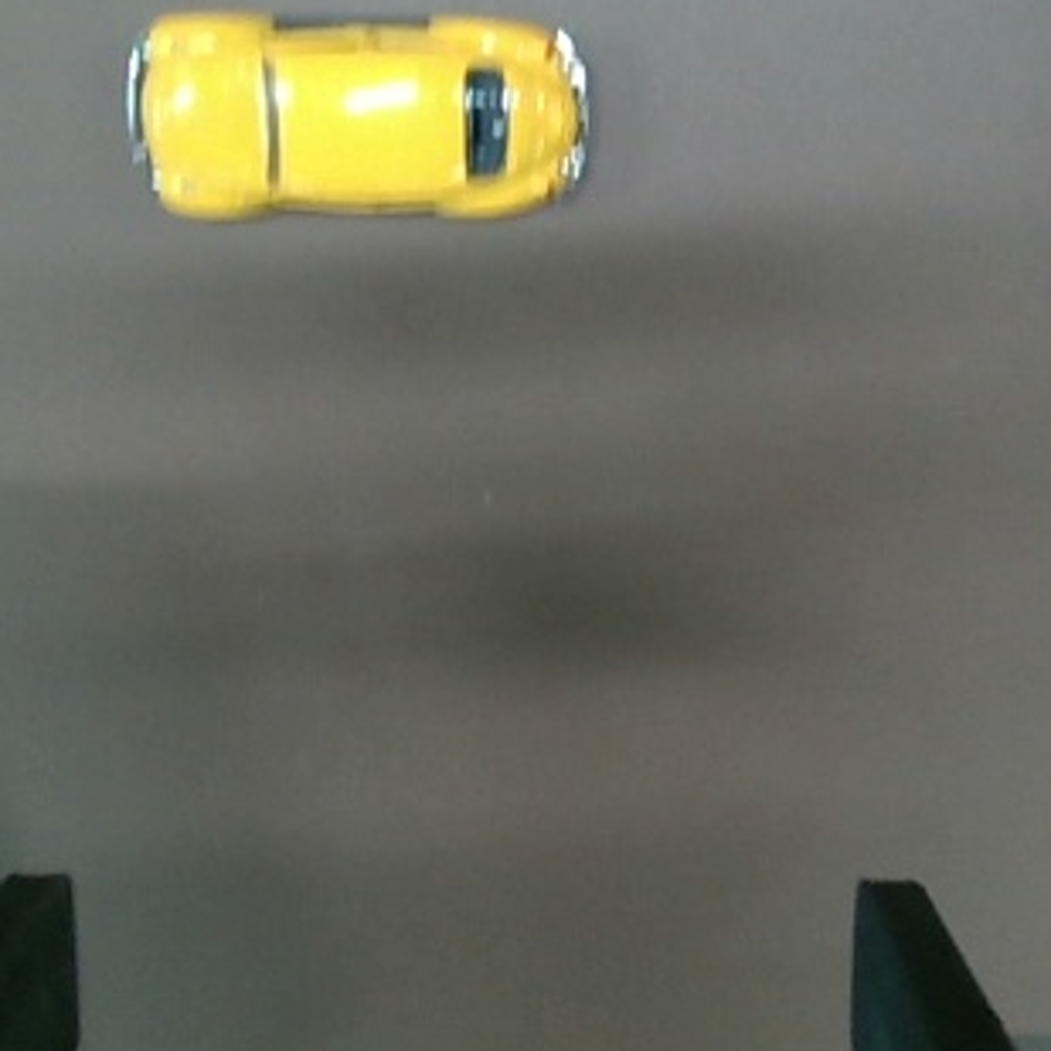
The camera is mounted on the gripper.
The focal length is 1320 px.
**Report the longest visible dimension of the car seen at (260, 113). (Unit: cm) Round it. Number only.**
11

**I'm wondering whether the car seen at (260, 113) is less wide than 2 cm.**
No

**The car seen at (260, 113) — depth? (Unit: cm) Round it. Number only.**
30

